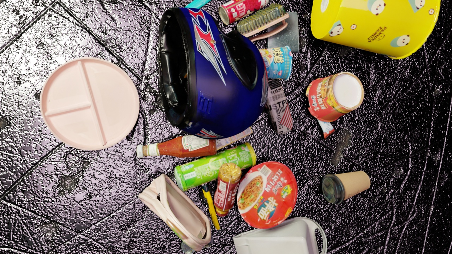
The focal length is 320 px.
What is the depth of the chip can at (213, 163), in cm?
88.3
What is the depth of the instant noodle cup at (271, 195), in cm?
92.3
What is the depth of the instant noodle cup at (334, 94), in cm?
93.2
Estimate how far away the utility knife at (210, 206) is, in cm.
89.4
